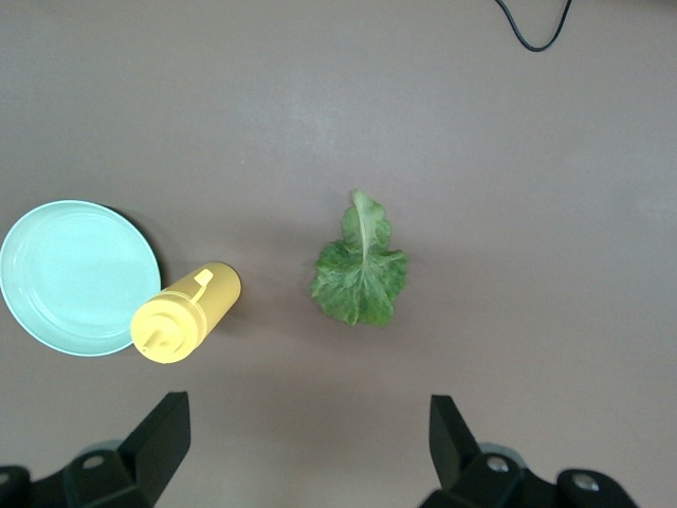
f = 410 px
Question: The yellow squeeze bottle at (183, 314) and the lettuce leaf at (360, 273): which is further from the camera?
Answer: lettuce leaf

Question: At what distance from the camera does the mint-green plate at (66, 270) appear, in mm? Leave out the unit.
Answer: 516

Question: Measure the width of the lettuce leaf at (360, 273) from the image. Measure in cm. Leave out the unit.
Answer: 11.0

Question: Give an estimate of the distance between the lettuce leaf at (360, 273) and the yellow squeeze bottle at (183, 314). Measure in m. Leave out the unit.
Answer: 0.221

